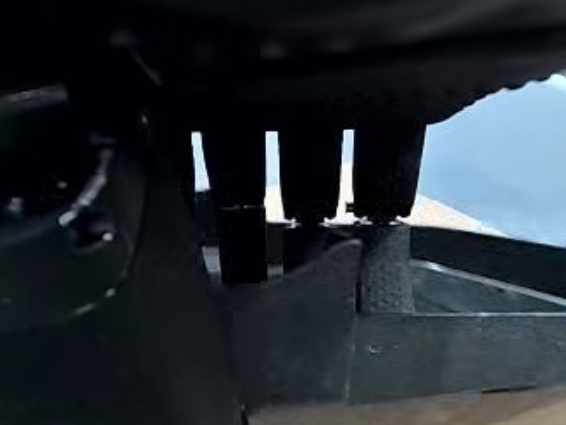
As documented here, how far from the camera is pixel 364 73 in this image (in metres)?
0.07

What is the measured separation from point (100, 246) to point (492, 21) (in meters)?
0.05

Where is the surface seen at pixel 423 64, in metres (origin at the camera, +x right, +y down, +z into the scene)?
(0.016, -0.017, 0.064)

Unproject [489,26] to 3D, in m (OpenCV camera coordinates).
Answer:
(0.022, -0.020, 0.060)

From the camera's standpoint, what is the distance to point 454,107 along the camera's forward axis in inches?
3.05

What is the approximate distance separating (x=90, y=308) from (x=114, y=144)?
0.02m

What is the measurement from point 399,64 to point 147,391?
0.05 metres

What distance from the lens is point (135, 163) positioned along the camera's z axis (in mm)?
61

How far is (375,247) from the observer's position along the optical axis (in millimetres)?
127

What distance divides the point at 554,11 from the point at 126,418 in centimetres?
6.7

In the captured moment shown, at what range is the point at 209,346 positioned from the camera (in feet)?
0.22

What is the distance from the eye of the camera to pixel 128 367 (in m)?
0.06

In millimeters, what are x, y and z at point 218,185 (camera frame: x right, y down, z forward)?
(-14, -6, 118)

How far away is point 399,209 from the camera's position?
0.420 feet

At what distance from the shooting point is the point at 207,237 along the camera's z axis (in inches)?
5.59

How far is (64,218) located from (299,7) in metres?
0.03

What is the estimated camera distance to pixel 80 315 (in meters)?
0.06

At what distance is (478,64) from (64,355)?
0.192 feet
